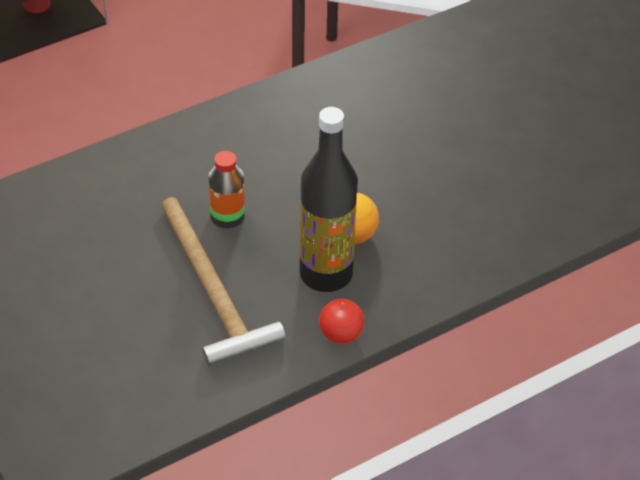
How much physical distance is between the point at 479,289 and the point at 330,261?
0.728 ft

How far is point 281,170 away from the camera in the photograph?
217.6 centimetres

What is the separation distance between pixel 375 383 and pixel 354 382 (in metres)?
0.043

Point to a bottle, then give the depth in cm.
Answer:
(226,191), 203.6 cm

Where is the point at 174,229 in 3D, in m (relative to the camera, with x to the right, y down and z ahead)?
(-0.210, -0.015, 2.068)

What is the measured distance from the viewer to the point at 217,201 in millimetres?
2056

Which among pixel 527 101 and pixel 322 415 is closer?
pixel 527 101

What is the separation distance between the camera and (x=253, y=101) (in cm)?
228.1

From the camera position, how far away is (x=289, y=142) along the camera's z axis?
221.8 centimetres

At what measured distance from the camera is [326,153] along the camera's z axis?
1.847m

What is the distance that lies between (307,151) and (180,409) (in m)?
0.515

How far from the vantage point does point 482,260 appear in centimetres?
206.0

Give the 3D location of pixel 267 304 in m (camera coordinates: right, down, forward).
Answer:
(-0.073, 0.090, 1.996)

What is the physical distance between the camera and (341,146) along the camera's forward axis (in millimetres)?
1849

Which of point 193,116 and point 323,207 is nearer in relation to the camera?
point 323,207

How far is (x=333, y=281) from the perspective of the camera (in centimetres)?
199.9

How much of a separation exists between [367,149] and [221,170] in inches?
11.34

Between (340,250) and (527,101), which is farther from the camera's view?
(527,101)
